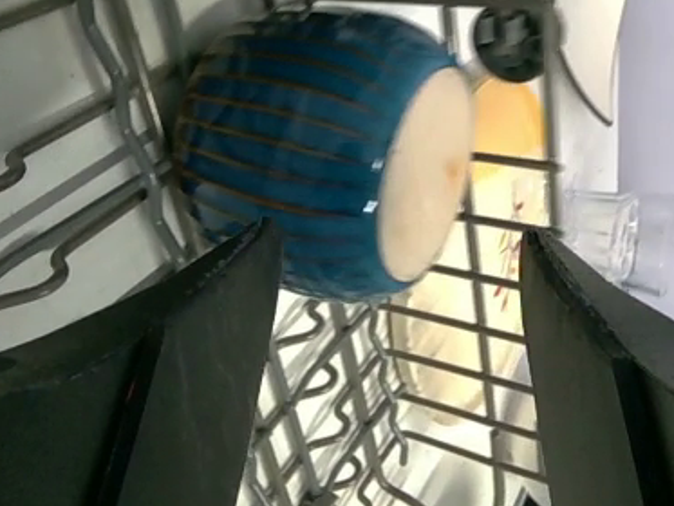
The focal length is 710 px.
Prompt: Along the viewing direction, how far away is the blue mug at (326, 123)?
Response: 177 mm

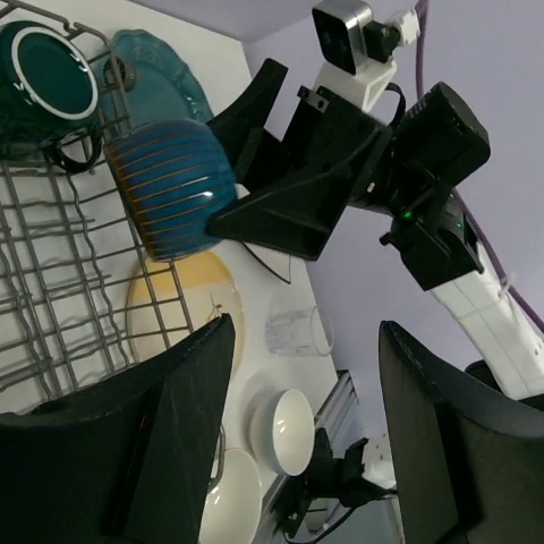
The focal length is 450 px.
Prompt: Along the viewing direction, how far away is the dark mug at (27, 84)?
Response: 317 mm

